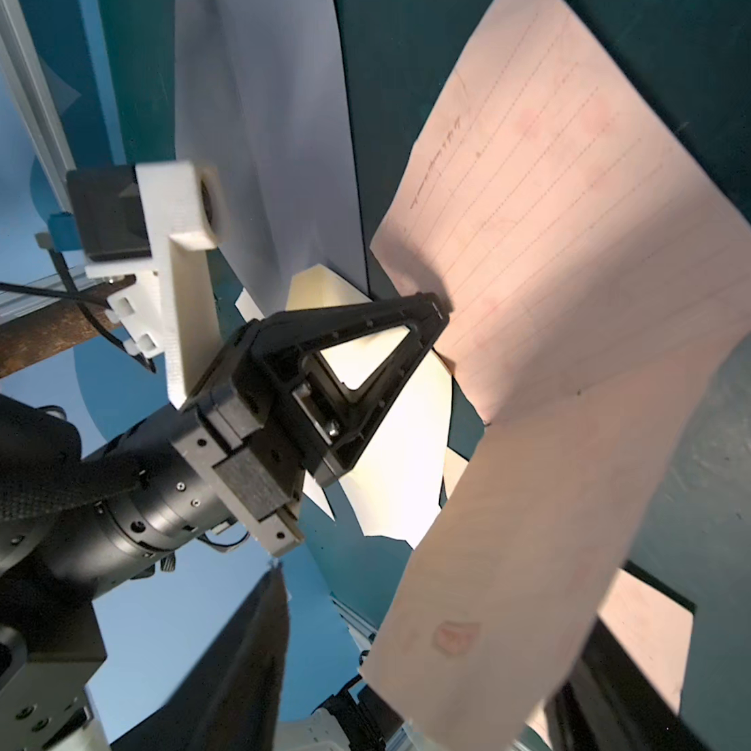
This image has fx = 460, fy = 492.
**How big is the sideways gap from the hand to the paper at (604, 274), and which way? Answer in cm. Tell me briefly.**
It's 6 centimetres right.

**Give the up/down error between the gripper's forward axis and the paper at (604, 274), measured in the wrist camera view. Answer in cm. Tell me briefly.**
Nudge it 4 centimetres up.

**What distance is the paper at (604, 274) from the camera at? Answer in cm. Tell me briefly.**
I'd estimate 14 centimetres.

